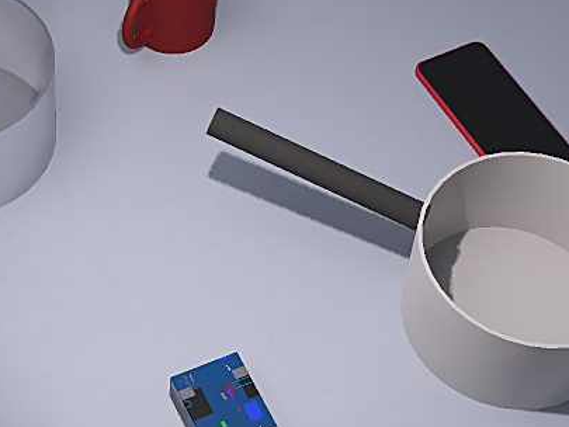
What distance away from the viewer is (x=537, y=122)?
48.01 inches

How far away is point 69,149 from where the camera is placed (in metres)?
1.168

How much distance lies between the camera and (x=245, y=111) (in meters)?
1.208

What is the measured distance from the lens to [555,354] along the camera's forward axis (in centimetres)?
99.7

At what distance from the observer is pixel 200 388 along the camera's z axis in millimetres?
1019

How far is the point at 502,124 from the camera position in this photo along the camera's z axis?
1.215m

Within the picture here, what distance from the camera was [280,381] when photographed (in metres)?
1.062

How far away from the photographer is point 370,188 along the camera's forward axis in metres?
1.045

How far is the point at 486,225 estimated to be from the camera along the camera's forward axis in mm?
1154
